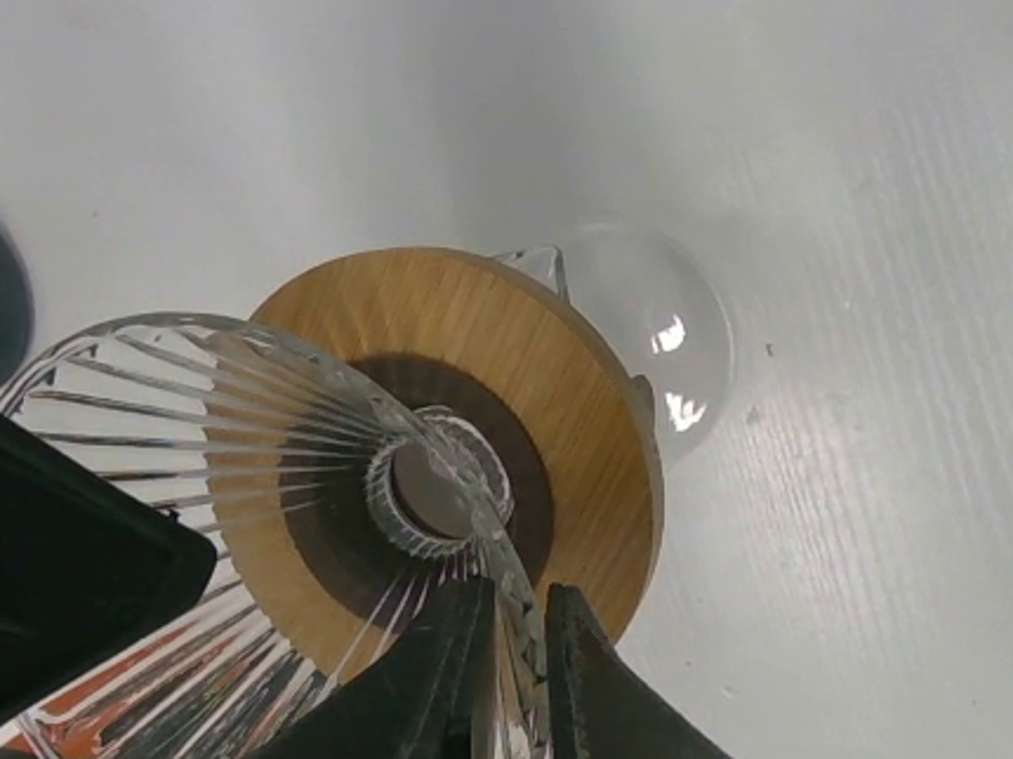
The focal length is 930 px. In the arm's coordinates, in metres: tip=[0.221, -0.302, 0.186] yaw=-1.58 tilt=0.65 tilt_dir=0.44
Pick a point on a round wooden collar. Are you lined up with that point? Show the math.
Round wooden collar: pixel (396, 312)
Where the gripper would land, going straight down: (585, 534)
Offset right in the picture ≈ -0.036 m
Offset up in the picture ≈ 0.041 m
Picture right, in the arm's axes = (cos(yaw), sin(yaw)) = (cos(-1.58), sin(-1.58)) = (-0.009, -1.000)
Picture up, in the arm's axes = (-sin(yaw), cos(yaw)) = (1.000, -0.009)
Move = offset right × picture right + offset up × picture up = -0.036 × (-0.009, -1.000) + 0.041 × (1.000, -0.009) = (0.041, 0.036) m
Target = tip + move = (0.221, -0.302) + (0.041, 0.036) = (0.262, -0.266) m
Length of the move = √(0.041² + 0.036²) = 0.055 m
Lined up (within 0.02 m)? 0.055 ≥ 0.02, so no
